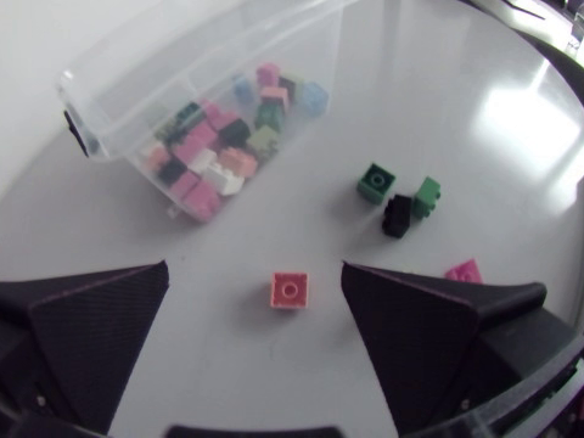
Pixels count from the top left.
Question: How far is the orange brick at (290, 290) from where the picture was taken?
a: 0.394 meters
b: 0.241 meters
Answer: b

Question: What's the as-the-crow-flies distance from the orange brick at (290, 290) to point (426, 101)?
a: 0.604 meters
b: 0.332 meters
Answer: b

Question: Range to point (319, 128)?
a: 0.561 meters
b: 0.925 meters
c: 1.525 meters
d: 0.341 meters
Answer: d

